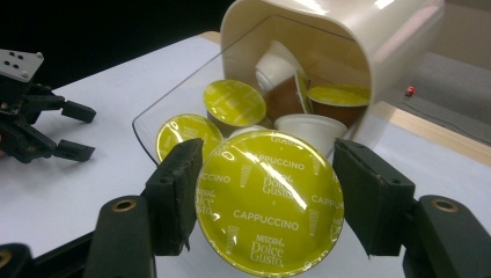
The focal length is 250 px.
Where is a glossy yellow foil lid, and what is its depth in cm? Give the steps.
Pixel: (270, 205)
Endpoints: (196, 203), (343, 203)
Apparent size = 343 - 196 = 147 px
Actual size ≈ 5.0 cm
Distance from the camera = focal length × actual size / apparent size = 250 × 5.0 / 147 = 8.5 cm
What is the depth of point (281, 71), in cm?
21.7
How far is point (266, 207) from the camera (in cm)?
8.4
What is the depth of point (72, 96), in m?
0.436
